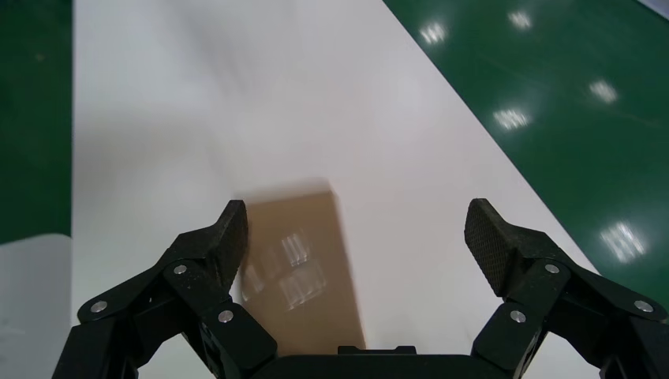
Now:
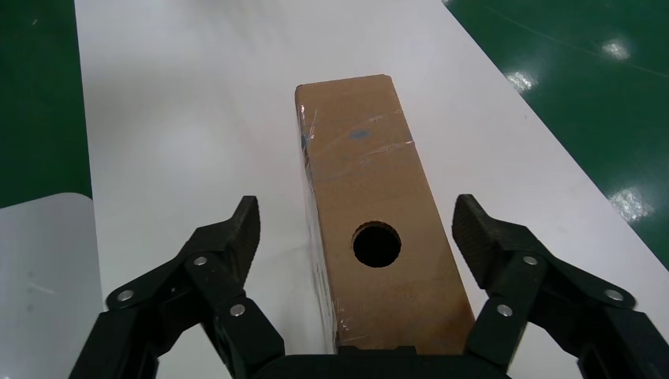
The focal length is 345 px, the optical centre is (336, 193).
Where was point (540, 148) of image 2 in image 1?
[523, 209]
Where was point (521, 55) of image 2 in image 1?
[509, 98]
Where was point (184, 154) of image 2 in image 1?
[172, 209]
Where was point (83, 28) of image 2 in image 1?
[81, 78]
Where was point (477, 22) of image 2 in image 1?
[468, 66]
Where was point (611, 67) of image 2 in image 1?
[595, 112]
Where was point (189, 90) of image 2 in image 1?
[181, 143]
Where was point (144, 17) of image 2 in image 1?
[142, 69]
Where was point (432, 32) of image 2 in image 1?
[420, 90]
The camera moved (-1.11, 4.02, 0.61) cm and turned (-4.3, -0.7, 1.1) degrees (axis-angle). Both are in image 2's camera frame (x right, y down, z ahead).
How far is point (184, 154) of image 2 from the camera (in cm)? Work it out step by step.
In image 1: (172, 209)
Lens distortion: small
Without the rotation = (172, 209) rotated by (4.3, 0.7, -1.1) degrees = (177, 186)
Shift in y = 186 - 154 = 32 px
Pixels from centre = 186 - 193 = -7 px
Depth = (focal length · move down - pixels from centre · move ahead) / shift = (345 · 4.02 - (-7) · 0.61) / 32 = (1386.9 - (-4.27)) / 32 = 1391.17 / 32 = 43.5 cm
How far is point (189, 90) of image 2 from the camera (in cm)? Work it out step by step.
In image 1: (181, 143)
Lens distortion: small
Without the rotation = (181, 143) rotated by (4.3, 0.7, -1.1) degrees = (183, 120)
Shift in y = 120 - 90 = 30 px
Pixels from centre = 120 - 193 = -73 px
Depth = (focal length · move down - pixels from centre · move ahead) / shift = (345 · 4.02 - (-73) · 0.61) / 30 = (1386.9 - (-44.53)) / 30 = 1431.43 / 30 = 47.7 cm
